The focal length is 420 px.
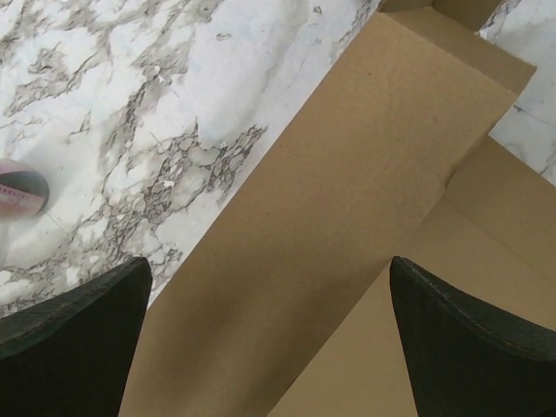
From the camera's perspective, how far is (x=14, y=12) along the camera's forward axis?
0.359m

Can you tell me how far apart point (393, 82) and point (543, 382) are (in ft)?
0.373

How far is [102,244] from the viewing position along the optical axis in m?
0.351

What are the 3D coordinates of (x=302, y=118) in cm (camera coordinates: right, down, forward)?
(0.9, -3.3, 15.6)

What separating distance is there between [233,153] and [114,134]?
0.329 ft

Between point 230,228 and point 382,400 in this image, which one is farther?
point 382,400

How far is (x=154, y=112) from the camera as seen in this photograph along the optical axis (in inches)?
13.72

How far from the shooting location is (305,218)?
0.152m

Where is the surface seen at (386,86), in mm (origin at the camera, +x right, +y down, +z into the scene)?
(39, -43, 149)

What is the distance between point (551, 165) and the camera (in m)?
0.324

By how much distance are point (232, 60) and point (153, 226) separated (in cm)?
15.0

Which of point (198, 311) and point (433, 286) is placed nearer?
point (433, 286)

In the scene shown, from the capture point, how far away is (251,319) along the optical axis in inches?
6.06

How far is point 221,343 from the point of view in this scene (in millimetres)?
156

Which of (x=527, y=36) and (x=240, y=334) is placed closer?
(x=240, y=334)

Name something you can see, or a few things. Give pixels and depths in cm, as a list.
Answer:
- long raised panel (359, 170): 14.9 cm

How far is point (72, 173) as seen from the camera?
1.159ft

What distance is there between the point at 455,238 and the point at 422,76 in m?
0.215
